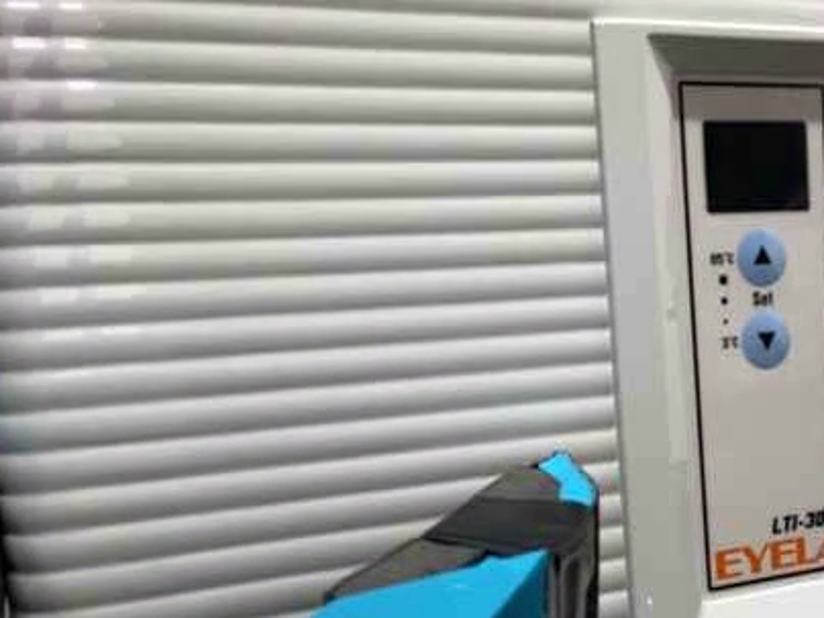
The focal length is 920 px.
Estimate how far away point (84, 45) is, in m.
0.172
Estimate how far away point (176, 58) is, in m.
0.177
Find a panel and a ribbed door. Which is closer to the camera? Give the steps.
Panel: at (763, 413), depth ≈ 22.5 cm
Ribbed door: at (317, 249), depth ≈ 18.7 cm
Compare the depths: 18.7 < 22.5
Closer: ribbed door
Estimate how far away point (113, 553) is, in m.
0.178
